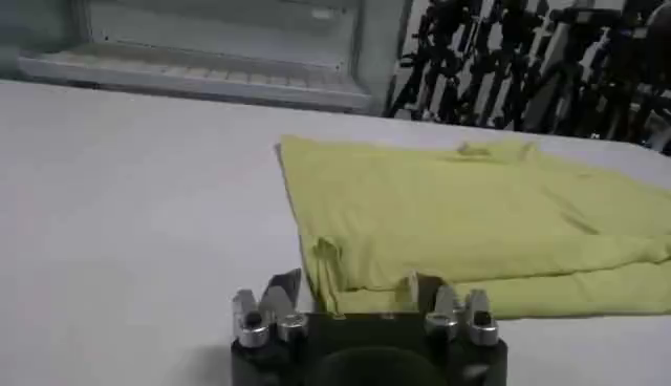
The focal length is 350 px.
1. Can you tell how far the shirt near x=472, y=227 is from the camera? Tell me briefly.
The camera is separated from the shirt near x=472, y=227 by 320 mm.
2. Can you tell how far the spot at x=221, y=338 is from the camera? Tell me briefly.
The camera is separated from the spot at x=221, y=338 by 183 mm.
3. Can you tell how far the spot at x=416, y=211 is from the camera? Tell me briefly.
The camera is separated from the spot at x=416, y=211 by 331 mm.
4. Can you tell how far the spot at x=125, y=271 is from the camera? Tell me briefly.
The camera is separated from the spot at x=125, y=271 by 214 mm.
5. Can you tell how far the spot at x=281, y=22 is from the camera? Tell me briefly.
The camera is separated from the spot at x=281, y=22 by 1226 mm.
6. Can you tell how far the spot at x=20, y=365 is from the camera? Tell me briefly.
The camera is separated from the spot at x=20, y=365 by 156 mm.
